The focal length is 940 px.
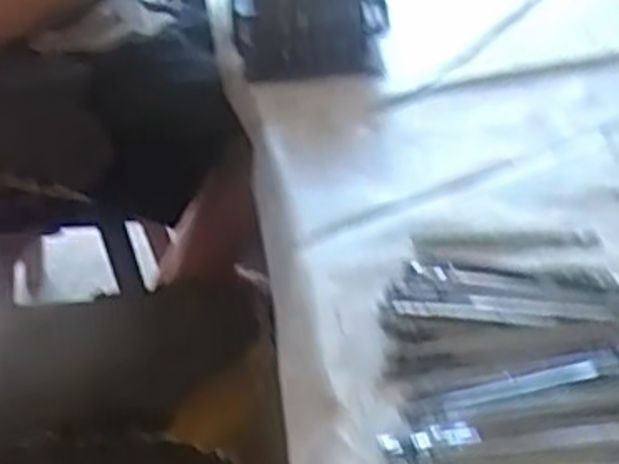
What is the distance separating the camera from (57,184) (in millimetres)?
1092

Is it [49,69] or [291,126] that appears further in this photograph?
[49,69]

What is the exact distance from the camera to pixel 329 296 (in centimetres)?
65.9

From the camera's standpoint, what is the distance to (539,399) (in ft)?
1.82

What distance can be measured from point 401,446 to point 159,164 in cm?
68.7

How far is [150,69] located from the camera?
107.1 centimetres

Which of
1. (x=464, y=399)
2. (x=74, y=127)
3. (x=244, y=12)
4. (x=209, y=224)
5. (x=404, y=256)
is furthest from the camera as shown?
(x=209, y=224)

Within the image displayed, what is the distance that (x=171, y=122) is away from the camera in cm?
111.7

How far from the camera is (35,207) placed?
1.07 meters

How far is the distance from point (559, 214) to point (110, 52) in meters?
0.57

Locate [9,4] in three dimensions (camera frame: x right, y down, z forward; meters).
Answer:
(-0.326, -0.248, 0.985)

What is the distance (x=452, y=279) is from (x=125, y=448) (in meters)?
0.38

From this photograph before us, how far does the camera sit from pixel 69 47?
106.5 centimetres

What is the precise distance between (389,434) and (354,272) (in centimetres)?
15.4

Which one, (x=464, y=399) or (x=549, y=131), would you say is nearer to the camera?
(x=464, y=399)

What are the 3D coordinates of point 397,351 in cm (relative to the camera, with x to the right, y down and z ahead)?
(5.5, 7.5, 60.3)

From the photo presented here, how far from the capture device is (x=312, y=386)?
59.5cm

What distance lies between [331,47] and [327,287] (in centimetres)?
38.7

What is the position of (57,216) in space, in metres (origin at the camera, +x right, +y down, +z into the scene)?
(-0.296, -0.018, 1.080)

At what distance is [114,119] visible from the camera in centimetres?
109.6

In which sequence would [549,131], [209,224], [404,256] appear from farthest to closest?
1. [209,224]
2. [549,131]
3. [404,256]

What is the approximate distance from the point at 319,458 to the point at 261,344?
44.1 cm

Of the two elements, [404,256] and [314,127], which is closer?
[404,256]
